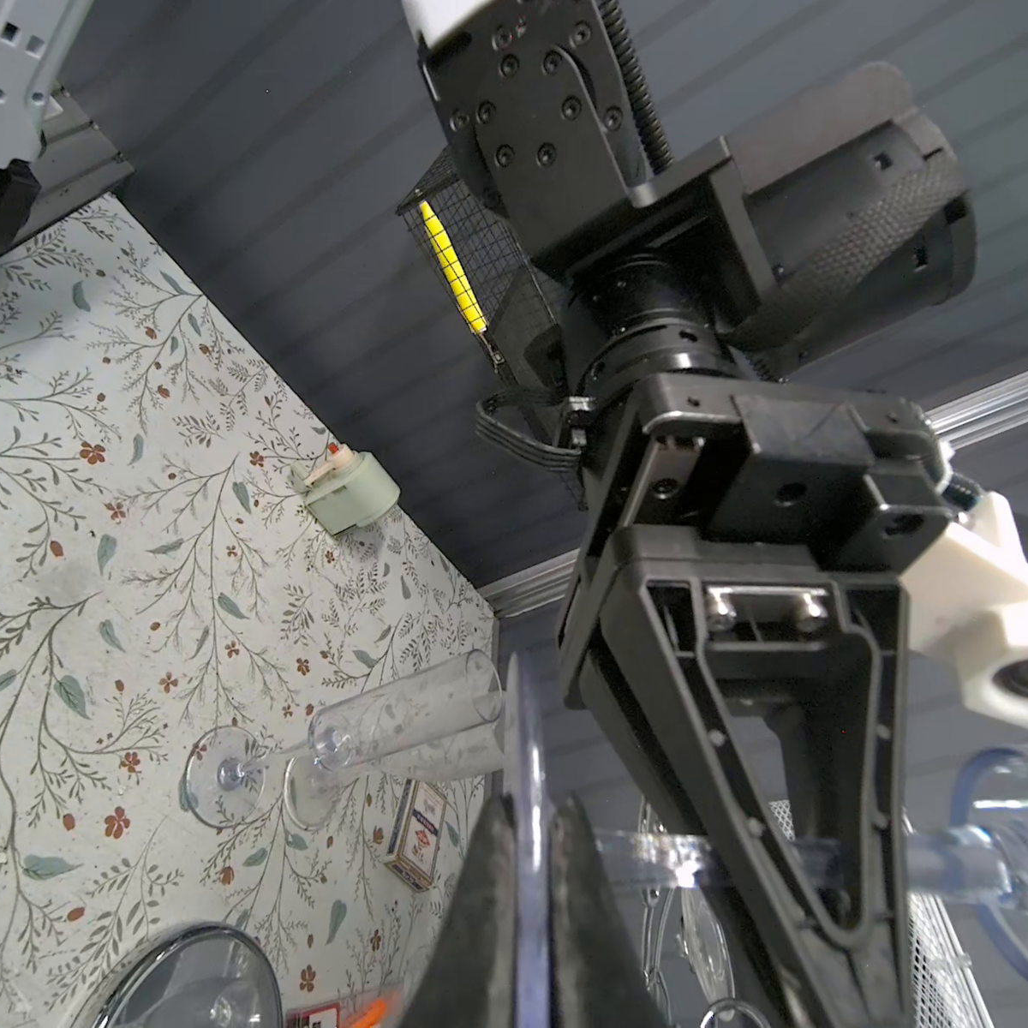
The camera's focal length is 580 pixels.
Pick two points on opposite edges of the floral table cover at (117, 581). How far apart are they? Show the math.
Physical size ≈ 59.2 cm
Edges: (117, 202), (117, 964)
Size in the image = 964 - 202 = 762 px
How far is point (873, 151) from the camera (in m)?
0.16
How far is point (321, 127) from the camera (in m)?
0.57
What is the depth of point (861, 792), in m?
0.11
